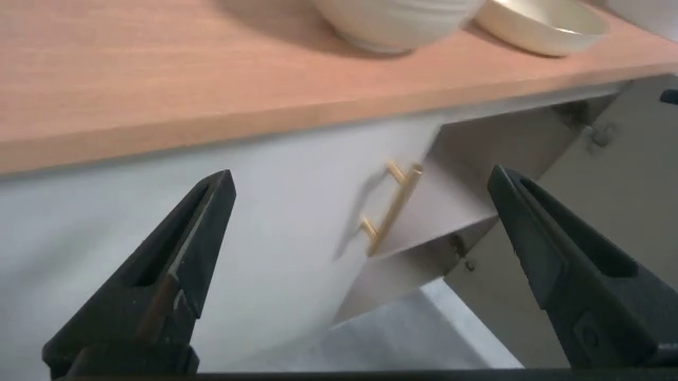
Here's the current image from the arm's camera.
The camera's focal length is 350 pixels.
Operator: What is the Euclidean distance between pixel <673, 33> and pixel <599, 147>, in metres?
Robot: 0.173 metres
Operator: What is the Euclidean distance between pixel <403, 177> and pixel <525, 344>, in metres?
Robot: 0.694 metres
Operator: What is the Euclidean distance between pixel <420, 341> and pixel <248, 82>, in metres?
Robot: 0.925 metres
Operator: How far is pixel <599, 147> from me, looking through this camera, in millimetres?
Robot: 560 millimetres
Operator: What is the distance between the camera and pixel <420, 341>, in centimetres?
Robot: 95.5 centimetres
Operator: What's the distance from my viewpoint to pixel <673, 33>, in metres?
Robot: 0.467 metres
